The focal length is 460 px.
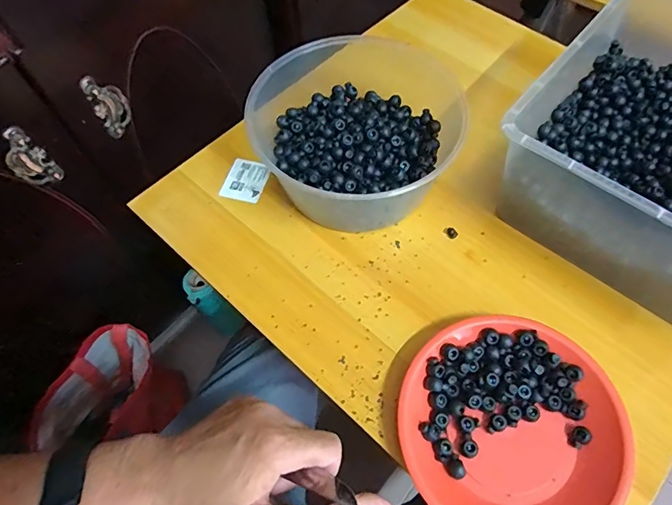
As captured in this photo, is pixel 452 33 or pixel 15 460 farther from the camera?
pixel 452 33

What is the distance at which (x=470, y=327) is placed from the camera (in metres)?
0.434

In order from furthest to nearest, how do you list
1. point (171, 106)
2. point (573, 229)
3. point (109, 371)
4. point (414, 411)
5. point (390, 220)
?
point (109, 371), point (171, 106), point (390, 220), point (573, 229), point (414, 411)

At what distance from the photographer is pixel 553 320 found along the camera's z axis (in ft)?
1.505

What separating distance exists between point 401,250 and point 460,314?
95mm

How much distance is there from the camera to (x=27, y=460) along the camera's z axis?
0.318m

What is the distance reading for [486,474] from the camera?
1.273ft

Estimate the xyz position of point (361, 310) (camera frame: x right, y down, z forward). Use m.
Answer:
(0.027, 0.060, 0.474)

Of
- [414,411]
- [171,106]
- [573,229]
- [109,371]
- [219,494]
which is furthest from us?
[109,371]

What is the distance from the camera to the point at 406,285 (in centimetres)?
48.4

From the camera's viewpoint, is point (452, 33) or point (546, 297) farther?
point (452, 33)

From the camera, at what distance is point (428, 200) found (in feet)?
1.743

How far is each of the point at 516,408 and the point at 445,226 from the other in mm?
207

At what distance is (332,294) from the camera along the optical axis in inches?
19.07

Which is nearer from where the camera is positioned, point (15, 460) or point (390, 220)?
point (15, 460)

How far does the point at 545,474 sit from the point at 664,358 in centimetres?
16.6

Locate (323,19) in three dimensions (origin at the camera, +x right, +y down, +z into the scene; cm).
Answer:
(-1.8, -36.2, 72.1)

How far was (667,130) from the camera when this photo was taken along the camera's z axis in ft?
1.639

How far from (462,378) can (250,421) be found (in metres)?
0.206

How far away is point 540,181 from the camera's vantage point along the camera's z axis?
1.493ft

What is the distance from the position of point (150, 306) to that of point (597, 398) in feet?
2.423

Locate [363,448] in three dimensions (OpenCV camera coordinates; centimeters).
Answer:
(4.0, 27.3, 62.5)

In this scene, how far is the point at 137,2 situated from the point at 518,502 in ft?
2.221
